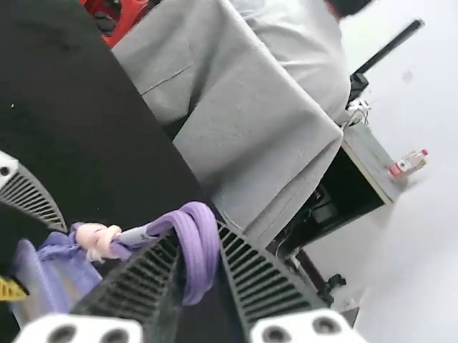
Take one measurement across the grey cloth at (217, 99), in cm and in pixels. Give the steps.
Real span ~ 56.4 cm
Edge pixels: (146, 17), (305, 200)
Span in pixels = sqrt((305 - 146)**2 + (200 - 17)**2) = 242 px
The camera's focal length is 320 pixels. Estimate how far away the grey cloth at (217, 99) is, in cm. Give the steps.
Depth = focal length * real span / span in pixels = 320 * 56.4 / 242 = 74.6 cm
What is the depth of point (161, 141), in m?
0.63
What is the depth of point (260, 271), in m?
0.10
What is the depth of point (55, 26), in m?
0.63
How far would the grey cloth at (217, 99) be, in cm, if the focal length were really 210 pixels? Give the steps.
Depth = focal length * real span / span in pixels = 210 * 56.4 / 242 = 48.9 cm
